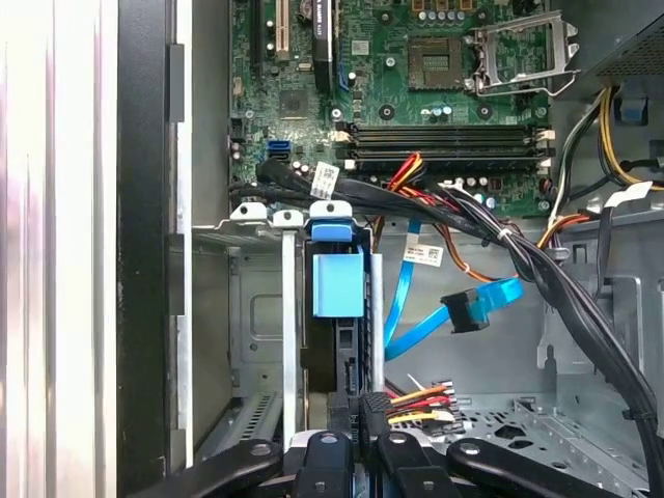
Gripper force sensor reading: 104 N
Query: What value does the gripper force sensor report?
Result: The gripper force sensor reports 104 N.
Query: Straight-line distance, the spot located at [337, 282] to the spot at pixel [629, 442]? Report lengths in meters. Format: JSON
Result: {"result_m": 0.207}
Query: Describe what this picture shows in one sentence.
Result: A black robot gripper reaches into an open computer case containing a green circuit board, bundled cables and metal brackets.
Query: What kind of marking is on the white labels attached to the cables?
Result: Small dark printed markings
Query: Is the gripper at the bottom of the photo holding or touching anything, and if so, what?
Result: The gripper's tips meet around a dark part at the bottom centre, but it isn't clear whether it is holding anything.
Query: Say the depth of the spot located at [337, 282]. Report lengths in meters. Format: JSON
Result: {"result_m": 0.172}
